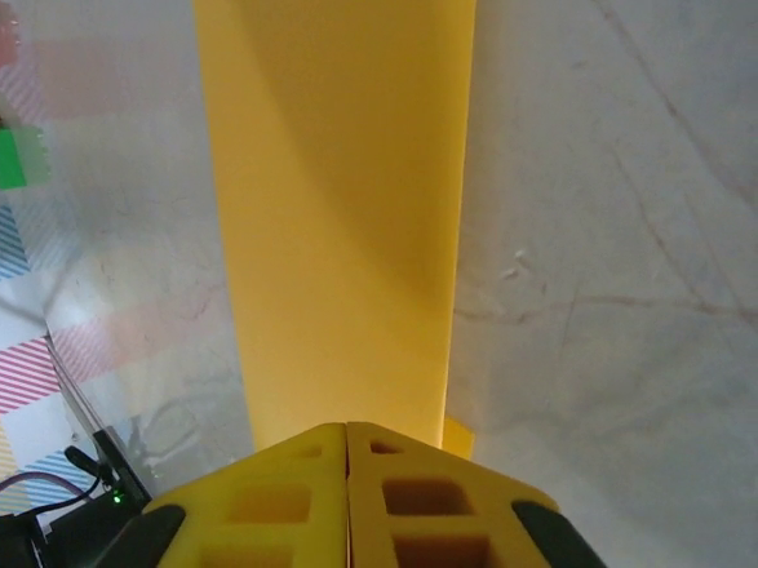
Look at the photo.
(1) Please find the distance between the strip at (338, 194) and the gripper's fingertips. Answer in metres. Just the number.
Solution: 0.053
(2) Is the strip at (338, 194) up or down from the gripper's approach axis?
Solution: up
